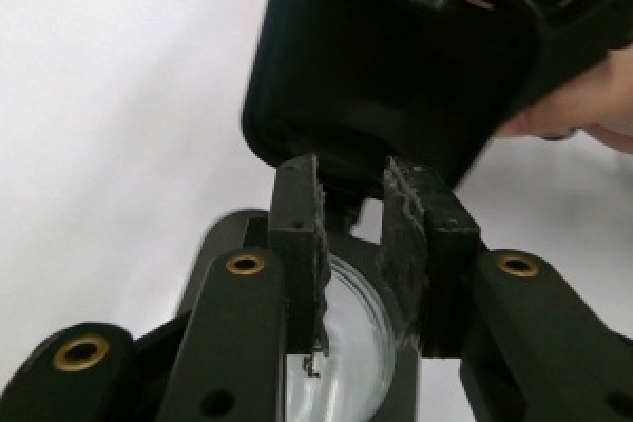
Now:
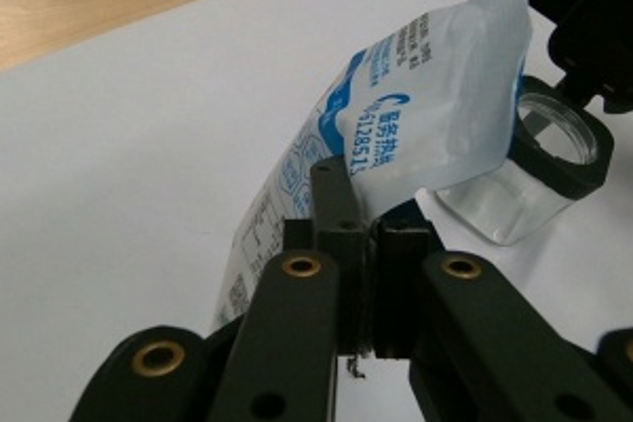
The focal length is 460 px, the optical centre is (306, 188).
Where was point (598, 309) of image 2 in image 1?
out of view
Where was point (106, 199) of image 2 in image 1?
out of view
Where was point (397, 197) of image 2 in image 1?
moved
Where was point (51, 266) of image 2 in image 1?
out of view
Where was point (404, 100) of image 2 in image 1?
out of view
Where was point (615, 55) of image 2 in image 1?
[371, 133]
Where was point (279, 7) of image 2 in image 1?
out of view
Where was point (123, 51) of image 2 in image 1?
out of view
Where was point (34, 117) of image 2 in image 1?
out of view
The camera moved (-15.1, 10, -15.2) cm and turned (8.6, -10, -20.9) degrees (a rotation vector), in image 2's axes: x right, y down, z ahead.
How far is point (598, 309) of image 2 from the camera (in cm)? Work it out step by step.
Same point in image 1: out of view, so can't triangulate
Depth by eye ≈ 31.4 cm
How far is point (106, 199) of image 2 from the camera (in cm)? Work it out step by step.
Same point in image 1: out of view, so can't triangulate
Depth by eye ≈ 25.1 cm
